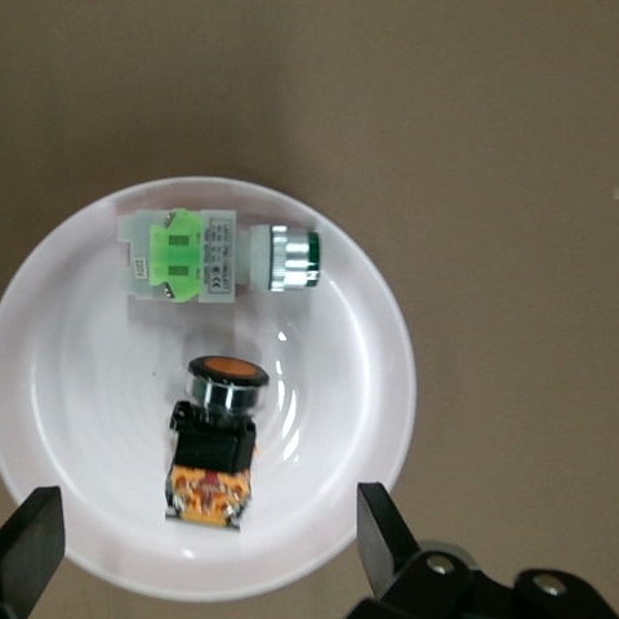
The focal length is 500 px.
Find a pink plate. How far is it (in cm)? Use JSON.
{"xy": [59, 387], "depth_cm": 23.0}
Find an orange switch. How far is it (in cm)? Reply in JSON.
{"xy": [218, 439], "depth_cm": 21.0}
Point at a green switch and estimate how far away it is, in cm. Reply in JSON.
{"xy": [214, 258], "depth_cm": 20.1}
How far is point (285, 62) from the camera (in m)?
0.221
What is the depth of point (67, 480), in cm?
23.2
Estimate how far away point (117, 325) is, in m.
0.229
